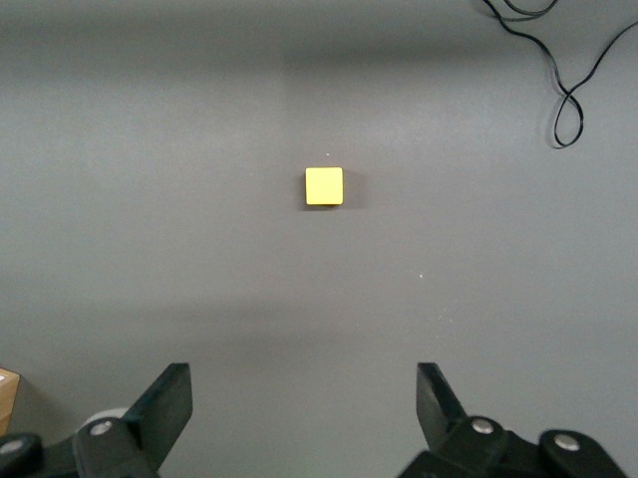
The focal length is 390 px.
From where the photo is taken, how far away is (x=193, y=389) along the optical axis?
0.65 m

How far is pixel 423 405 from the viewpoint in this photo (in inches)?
5.46

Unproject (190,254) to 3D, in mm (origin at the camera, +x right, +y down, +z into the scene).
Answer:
(-207, 22, 611)

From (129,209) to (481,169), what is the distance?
545mm

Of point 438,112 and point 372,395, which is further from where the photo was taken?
point 372,395

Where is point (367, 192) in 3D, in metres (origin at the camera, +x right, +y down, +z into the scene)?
(0.069, -0.072, 0.581)

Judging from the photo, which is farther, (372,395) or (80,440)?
(372,395)

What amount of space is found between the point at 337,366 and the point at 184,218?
340 mm

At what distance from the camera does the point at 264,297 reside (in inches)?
24.22

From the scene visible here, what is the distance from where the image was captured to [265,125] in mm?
575

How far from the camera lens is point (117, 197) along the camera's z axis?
1.983 feet

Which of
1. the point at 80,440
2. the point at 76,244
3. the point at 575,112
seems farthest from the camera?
the point at 76,244

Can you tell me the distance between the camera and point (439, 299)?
59.9 centimetres

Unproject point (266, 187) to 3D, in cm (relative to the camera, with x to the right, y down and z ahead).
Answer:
(-8.4, -8.0, 58.9)

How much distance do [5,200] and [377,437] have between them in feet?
2.36

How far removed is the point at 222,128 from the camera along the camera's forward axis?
1.900ft

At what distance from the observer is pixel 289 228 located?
0.60 meters

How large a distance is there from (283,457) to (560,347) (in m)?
0.49

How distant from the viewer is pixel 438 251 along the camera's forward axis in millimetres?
588

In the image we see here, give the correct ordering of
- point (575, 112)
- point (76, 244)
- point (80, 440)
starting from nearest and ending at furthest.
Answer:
point (80, 440) → point (575, 112) → point (76, 244)

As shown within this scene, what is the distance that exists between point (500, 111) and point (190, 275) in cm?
53.1

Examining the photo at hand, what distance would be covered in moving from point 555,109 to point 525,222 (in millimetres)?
167
